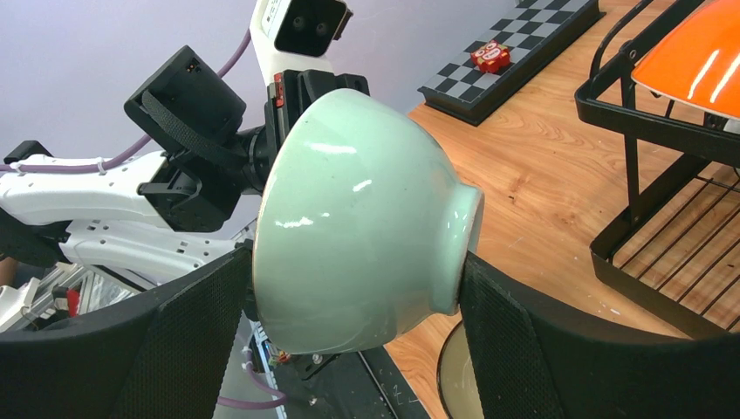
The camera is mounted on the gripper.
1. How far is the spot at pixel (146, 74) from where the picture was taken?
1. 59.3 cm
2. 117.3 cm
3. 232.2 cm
1.
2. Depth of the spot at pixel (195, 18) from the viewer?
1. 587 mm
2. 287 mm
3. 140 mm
1.
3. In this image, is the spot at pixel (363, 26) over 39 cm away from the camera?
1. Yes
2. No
1.
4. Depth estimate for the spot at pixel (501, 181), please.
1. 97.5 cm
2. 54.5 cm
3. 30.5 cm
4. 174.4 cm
2.
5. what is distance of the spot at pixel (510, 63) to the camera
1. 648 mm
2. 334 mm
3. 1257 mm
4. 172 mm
1.
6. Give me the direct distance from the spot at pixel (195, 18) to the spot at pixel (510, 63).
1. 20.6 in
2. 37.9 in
1.
